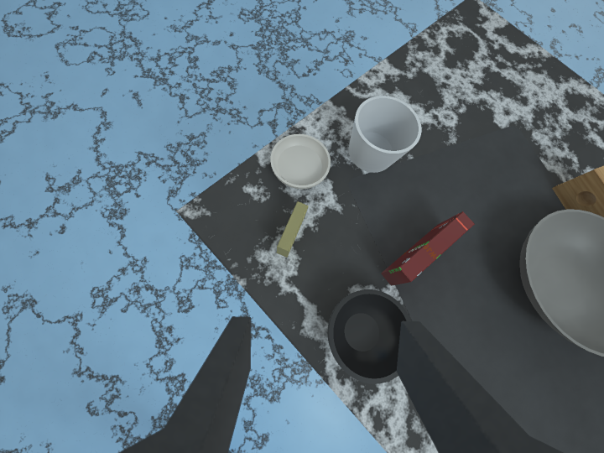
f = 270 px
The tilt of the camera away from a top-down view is 18°.
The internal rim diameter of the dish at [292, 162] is 69 millimetres.
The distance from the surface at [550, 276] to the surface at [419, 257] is 200 millimetres.
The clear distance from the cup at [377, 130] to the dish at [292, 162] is 29 millimetres.
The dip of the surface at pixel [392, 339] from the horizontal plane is 47°.
